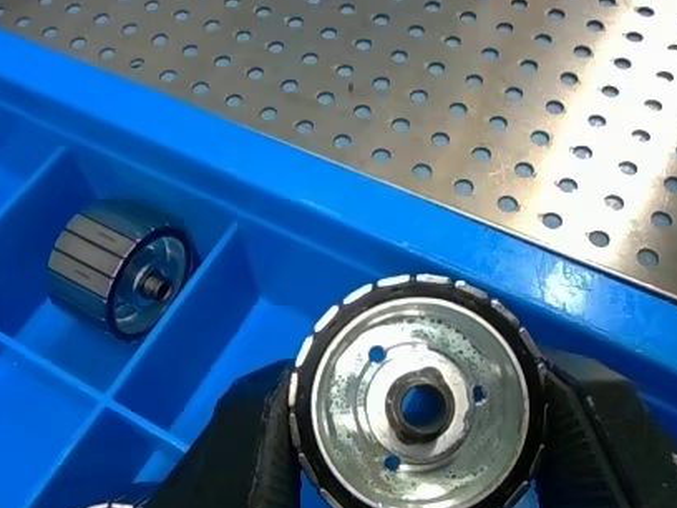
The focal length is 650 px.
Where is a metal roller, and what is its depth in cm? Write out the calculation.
Position in the image: (120, 263)
Opposite edges: (89, 316), (152, 208)
Size in pixels = √((152 - 89)² + (316 - 208)²) = 125 px
Physical size ≈ 3.3 cm
Depth = focal length × physical size / size in pixels = 650 × 3.3 / 125 = 17.2 cm
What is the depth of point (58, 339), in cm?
19.5
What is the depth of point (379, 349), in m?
0.10
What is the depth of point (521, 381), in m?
0.10
